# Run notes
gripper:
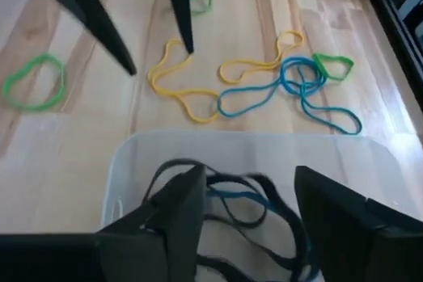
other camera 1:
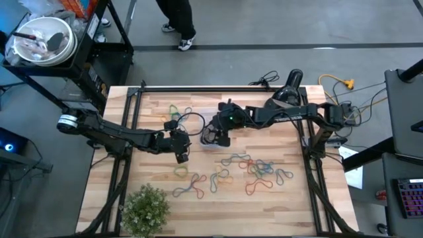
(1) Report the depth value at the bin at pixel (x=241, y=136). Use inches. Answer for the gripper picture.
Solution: 10.6
